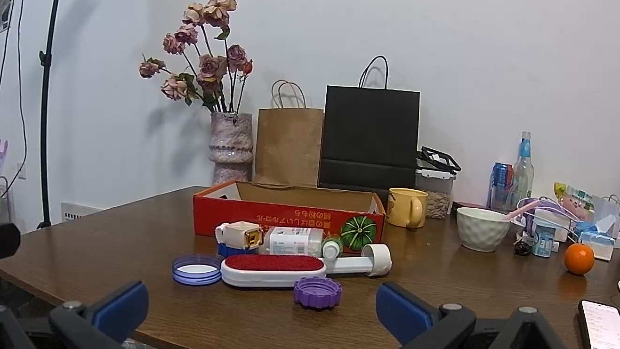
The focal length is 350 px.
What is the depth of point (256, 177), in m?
1.046
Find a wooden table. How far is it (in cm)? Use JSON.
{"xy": [244, 322], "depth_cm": 33.7}
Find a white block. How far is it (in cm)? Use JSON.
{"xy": [239, 233], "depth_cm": 48.3}
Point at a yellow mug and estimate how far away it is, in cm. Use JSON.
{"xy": [406, 206], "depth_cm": 72.7}
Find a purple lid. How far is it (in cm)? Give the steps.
Pixel: (317, 292)
Endpoints: (293, 291), (341, 296)
Size in the image = sqrt((341 - 293)^2 + (296 - 291)^2) = 48 px
Real size ≈ 5.4 cm
Depth = focal length * real size / size in the image = 350 * 5.4 / 48 = 39.4 cm
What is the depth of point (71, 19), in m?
1.284
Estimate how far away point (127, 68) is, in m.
1.212
